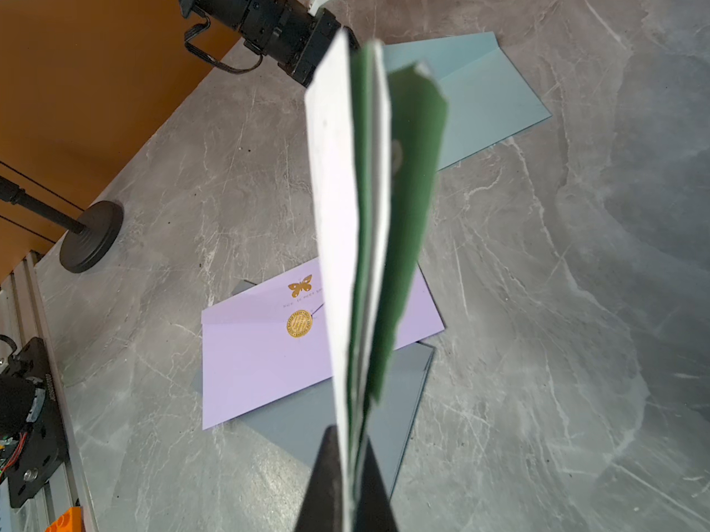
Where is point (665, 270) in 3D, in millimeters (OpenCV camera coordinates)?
(209, 2, 258)

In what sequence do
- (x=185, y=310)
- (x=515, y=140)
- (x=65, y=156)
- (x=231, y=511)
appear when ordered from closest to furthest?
1. (x=231, y=511)
2. (x=515, y=140)
3. (x=185, y=310)
4. (x=65, y=156)

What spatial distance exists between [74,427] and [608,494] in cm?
50.2

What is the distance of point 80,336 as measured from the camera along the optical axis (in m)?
0.49

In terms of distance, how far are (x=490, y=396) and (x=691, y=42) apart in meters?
0.33

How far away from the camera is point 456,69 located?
0.41 meters

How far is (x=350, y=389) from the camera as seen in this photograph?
0.06m

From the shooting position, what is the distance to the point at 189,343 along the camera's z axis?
1.336ft

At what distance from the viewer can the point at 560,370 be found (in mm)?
260

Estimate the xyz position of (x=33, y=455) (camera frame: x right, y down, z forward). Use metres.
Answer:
(-0.353, 0.193, 0.419)

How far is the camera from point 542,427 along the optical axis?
25.2 centimetres

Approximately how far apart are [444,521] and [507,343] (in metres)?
0.12

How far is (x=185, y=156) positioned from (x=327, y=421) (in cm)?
45.7

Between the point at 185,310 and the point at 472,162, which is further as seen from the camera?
the point at 185,310

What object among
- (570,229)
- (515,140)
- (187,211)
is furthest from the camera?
(187,211)

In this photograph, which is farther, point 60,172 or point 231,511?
point 60,172

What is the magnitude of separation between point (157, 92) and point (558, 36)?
0.63 metres

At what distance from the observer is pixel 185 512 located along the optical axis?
1.081 feet

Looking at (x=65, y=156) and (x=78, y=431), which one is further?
(x=65, y=156)

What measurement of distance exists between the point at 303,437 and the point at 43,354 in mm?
421

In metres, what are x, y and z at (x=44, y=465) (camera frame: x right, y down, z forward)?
(-0.334, 0.198, 0.411)

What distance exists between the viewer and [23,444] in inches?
16.88

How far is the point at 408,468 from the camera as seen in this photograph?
0.27 meters
